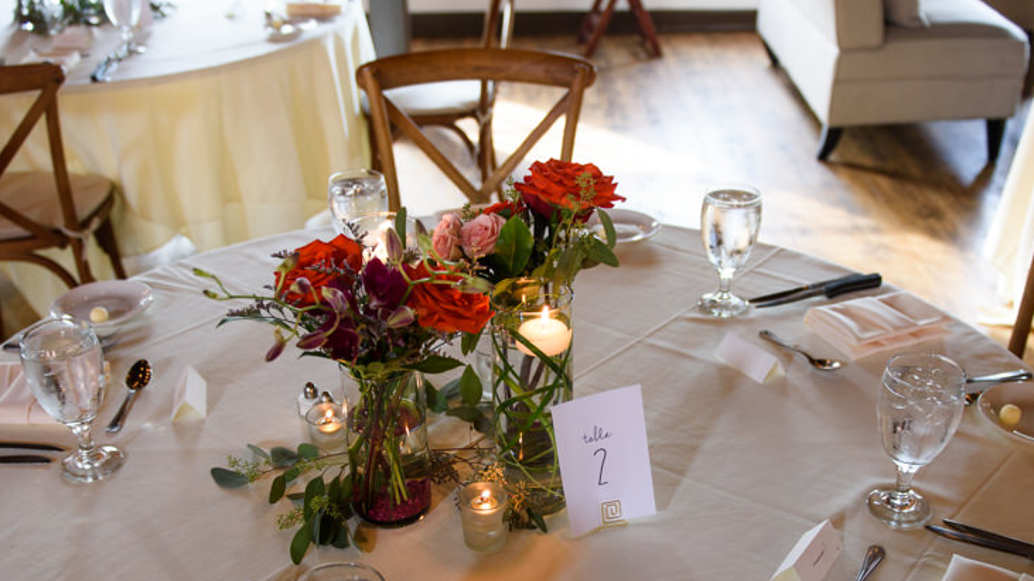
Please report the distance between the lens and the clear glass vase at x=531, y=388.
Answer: I'd estimate 118.8 cm.
